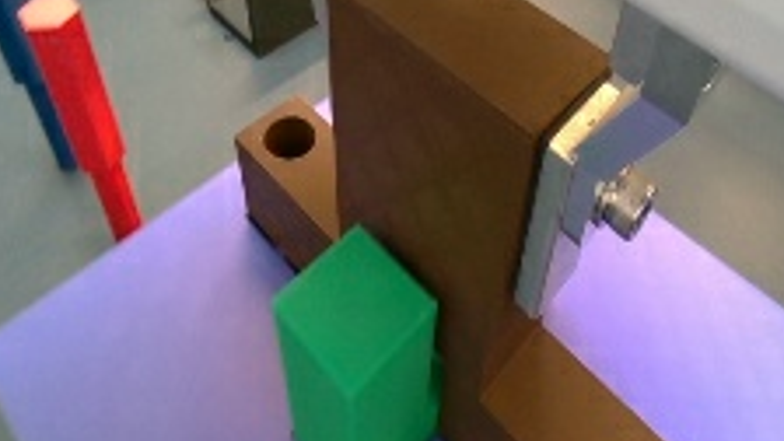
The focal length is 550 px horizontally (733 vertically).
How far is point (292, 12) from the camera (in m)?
0.379
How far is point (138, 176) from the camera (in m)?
0.314
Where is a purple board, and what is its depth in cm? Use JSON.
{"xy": [145, 400], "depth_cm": 18.4}
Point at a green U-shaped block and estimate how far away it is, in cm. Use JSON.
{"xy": [355, 334], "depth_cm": 13.4}
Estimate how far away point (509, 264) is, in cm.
12.9
